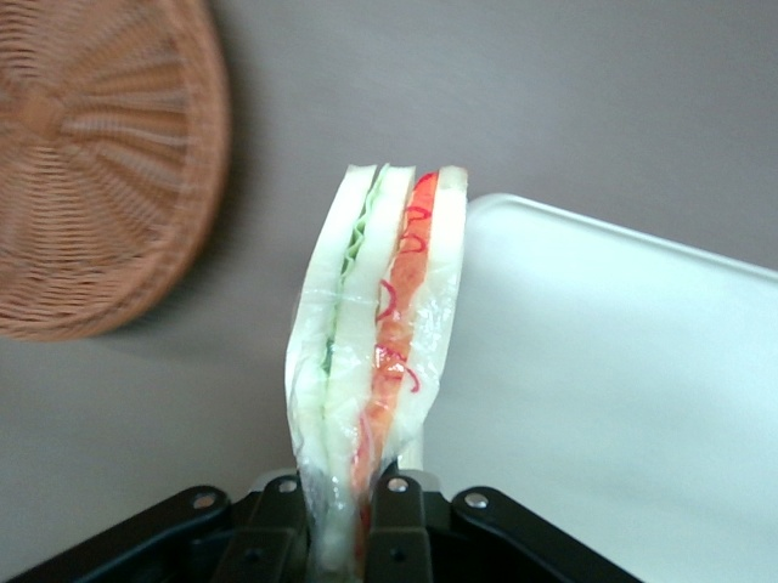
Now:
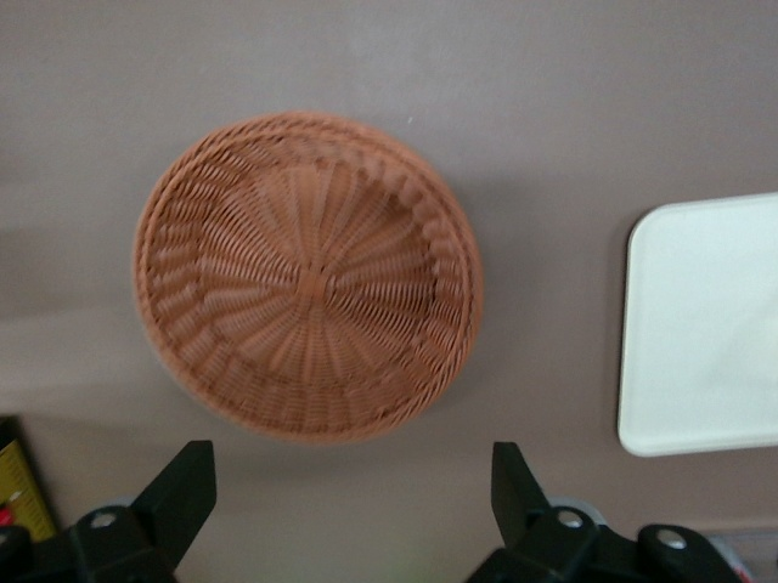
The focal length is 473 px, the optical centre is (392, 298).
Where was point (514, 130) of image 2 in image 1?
[358, 23]
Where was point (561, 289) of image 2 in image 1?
hidden
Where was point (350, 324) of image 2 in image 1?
[76, 195]
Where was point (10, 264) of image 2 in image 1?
out of view
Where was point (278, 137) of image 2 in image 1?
out of view
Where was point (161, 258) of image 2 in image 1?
out of view
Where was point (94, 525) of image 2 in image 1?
on the gripper
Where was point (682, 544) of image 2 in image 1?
on the gripper
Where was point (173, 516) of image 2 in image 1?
on the gripper
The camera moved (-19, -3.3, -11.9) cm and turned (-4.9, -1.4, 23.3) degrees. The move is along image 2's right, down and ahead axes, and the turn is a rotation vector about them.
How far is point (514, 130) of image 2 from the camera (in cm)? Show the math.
Match in image 1: (358, 23)
Lens distortion: small
Corrected for the turn = (358, 23) rotated by (4.9, 1.4, -23.3) degrees = (248, 5)
Disparity in x = 248 − 514 = -266 px
Pixels from centre = 248 − 392 = -144 px
Depth = (focal length × move right − pixels from centre × move ahead) / disparity = (473 × (-19) − (-144) × (-11.9)) / (-266) = (-8987 − 1713.6) / (-266) = -10700.6 / (-266) = 40.2 cm
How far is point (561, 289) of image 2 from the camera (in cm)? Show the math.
Match in image 1: hidden, so can't triangulate
Depth by eye ≈ 45.0 cm
